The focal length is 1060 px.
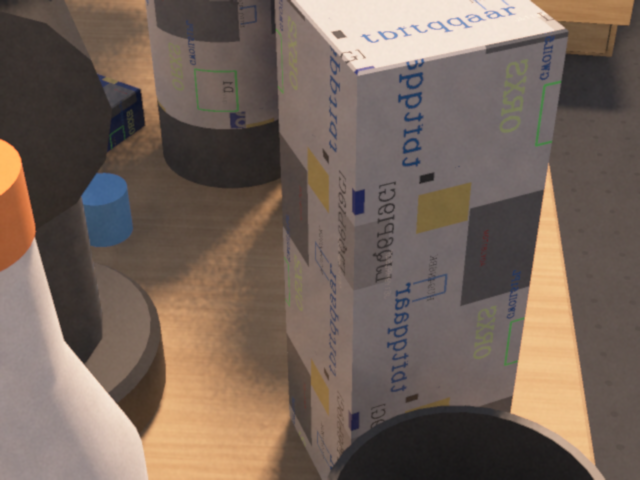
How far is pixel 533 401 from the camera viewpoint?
47.8 cm

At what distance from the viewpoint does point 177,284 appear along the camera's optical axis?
0.543m

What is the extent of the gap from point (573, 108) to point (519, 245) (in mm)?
1534

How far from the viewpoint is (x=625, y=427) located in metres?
1.261

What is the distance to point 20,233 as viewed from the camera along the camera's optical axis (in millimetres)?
218

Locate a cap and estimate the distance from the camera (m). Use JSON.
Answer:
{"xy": [107, 210], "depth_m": 0.553}

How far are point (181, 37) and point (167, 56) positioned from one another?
0.062 ft

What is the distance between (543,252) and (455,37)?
271 mm

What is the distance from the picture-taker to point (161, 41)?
568 mm

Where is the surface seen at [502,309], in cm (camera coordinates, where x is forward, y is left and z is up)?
(37.8, -6.5, -2.5)

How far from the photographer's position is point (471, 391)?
1.308ft

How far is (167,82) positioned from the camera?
0.582 meters

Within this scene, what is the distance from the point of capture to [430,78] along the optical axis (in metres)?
0.305

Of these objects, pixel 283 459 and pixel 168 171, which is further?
pixel 168 171

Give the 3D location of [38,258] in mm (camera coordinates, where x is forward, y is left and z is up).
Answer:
(231, 61, -4)

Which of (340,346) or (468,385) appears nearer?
(340,346)

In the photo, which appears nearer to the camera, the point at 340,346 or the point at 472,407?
the point at 472,407

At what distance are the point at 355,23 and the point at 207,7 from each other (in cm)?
23.8
